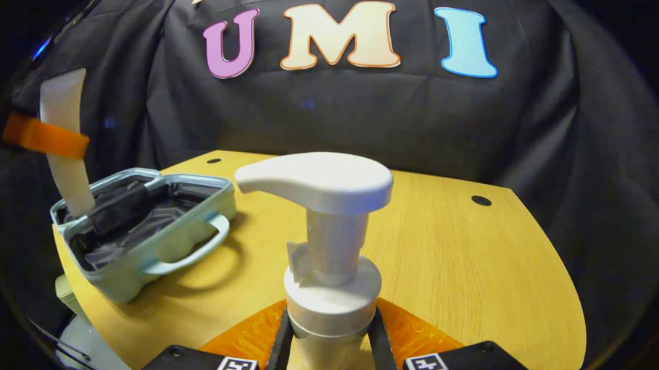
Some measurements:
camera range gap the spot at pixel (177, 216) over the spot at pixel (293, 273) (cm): 32
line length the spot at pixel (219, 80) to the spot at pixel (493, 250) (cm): 103
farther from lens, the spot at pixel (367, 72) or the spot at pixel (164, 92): spot at pixel (164, 92)
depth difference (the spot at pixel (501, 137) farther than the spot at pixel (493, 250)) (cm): 25
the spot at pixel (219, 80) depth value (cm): 75
